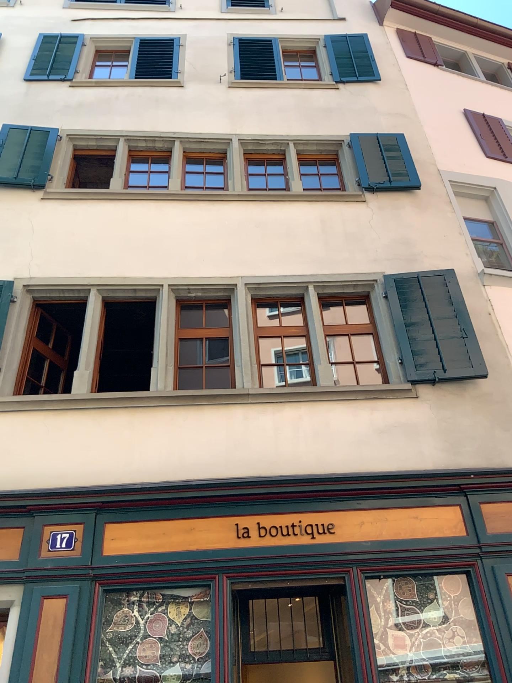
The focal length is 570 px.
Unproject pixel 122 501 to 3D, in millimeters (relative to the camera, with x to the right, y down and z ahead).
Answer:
(-1091, 1313, 4633)

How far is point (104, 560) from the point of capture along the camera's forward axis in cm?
444

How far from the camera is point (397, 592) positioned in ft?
14.5

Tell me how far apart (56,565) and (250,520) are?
1.54 meters

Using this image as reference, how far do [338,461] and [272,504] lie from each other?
0.69 meters

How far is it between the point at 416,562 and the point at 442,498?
565mm

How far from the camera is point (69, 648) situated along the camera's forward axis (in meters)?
4.10

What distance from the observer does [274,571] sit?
175 inches

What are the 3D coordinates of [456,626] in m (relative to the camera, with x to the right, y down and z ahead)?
(1.50, 2.17, 4.31)

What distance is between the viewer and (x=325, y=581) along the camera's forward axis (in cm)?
441

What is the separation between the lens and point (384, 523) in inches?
183

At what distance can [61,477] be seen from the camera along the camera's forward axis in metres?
4.76

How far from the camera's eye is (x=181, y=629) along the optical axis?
4324 millimetres

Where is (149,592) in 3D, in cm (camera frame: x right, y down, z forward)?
(-84, 196, 443)

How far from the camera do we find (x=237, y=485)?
471cm
